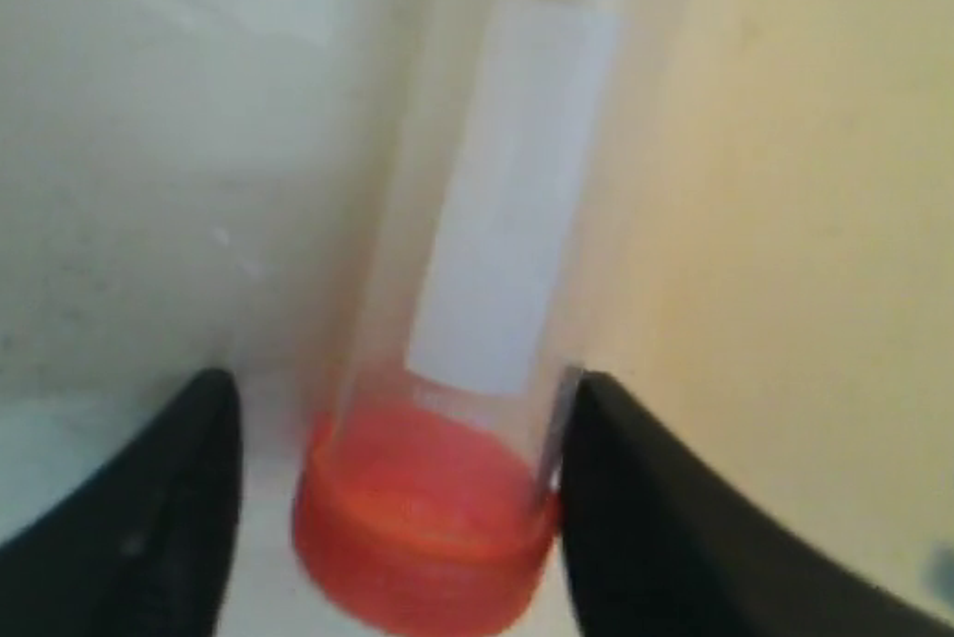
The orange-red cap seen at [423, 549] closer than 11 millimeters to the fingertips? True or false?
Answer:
False
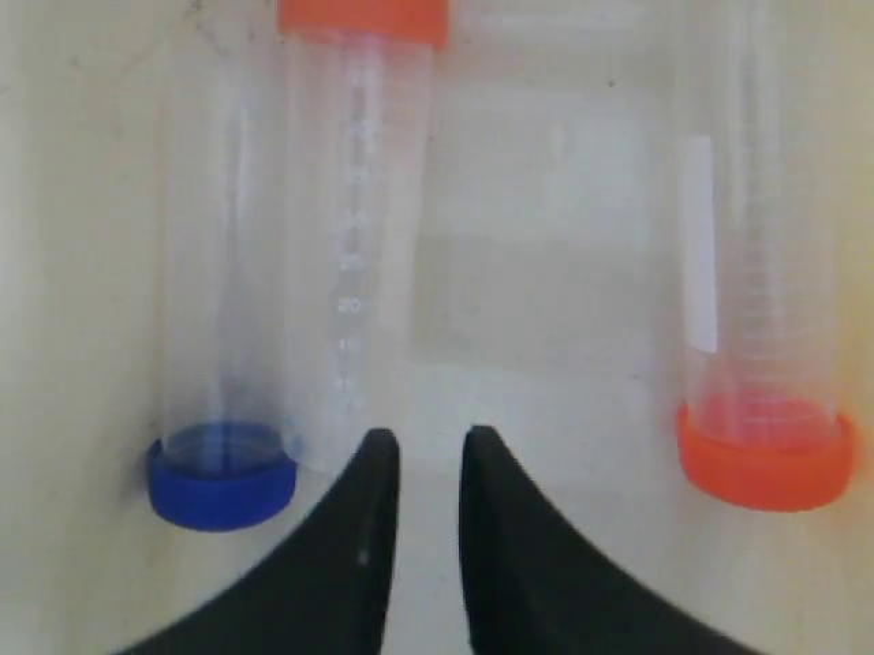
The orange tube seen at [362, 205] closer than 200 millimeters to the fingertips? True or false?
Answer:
True
